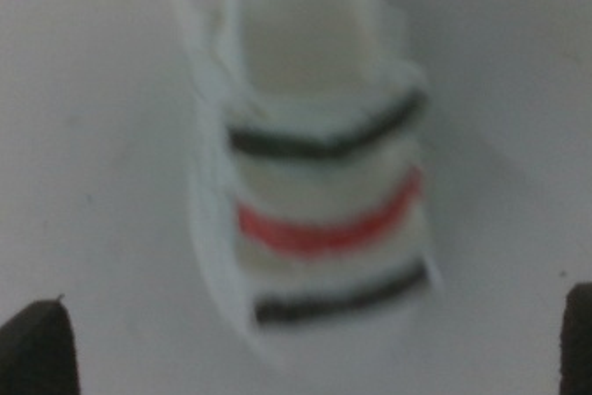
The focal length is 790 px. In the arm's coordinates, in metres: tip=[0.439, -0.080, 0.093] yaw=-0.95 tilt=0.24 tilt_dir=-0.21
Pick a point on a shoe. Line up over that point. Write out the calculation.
Shoe: pixel (304, 129)
Where the gripper would land: (272, 222)
Error right in the image: about 0.008 m
Error up in the image: about 0.020 m
Image right, in the arm's axes = (cos(yaw), sin(yaw)) = (cos(-0.95), sin(-0.95)) = (0.582, -0.813)
Image up, in the arm's axes = (-sin(yaw), cos(yaw)) = (0.813, 0.582)
Move = error right * image right + error up * image up = 0.008 * (0.582, -0.813) + 0.020 * (0.813, 0.582) = (0.021, 0.005) m
New position = tip + move = (0.439, -0.080) + (0.021, 0.005) = (0.460, -0.075) m
Distance to move = sqrt(0.021^2 + 0.005^2) = 0.022 m
Lined up before moving (within 0.02 m)? 0.022 >= 0.02, so no
